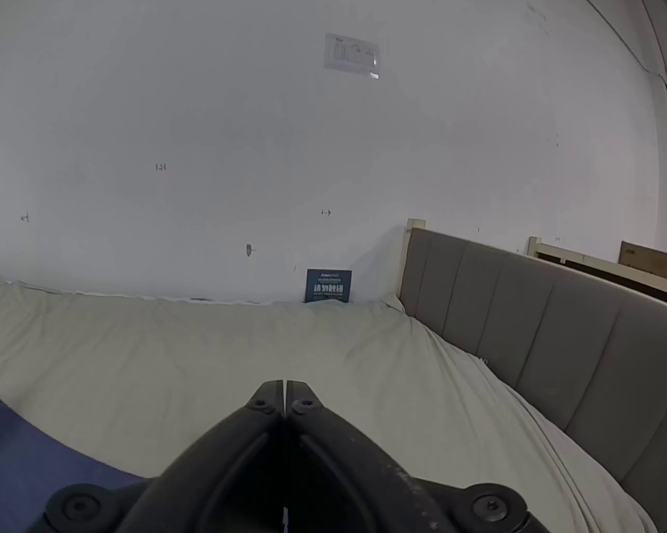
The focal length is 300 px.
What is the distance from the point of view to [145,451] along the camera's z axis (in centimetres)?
31.9

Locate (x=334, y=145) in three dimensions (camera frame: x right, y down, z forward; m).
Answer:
(0.011, -0.443, 1.030)

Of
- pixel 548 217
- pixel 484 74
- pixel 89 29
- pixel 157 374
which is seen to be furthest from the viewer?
pixel 548 217

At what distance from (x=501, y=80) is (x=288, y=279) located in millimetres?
1442

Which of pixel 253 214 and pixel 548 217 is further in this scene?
pixel 548 217

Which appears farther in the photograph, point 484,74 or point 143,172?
point 484,74

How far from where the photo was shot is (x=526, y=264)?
570 mm

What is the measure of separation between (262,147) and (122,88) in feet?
1.942

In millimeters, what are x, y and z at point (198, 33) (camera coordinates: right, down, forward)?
(-464, -860, 778)

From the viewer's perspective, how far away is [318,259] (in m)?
1.115

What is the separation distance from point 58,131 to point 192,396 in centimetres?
110.8

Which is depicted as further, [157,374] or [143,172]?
[143,172]

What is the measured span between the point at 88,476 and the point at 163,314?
596mm

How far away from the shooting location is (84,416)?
328 millimetres

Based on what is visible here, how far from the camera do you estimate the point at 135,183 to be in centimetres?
86.0

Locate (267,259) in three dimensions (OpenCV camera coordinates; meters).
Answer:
(-0.240, -0.025, 1.061)

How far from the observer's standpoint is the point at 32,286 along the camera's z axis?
2.326 ft

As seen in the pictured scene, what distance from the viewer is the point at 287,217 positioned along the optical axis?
1045mm

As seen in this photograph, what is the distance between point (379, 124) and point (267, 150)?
446mm

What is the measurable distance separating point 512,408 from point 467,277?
0.370 metres

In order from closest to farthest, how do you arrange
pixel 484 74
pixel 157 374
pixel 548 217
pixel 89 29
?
pixel 157 374, pixel 89 29, pixel 484 74, pixel 548 217

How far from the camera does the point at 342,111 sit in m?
1.007

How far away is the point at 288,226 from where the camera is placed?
105.5 centimetres
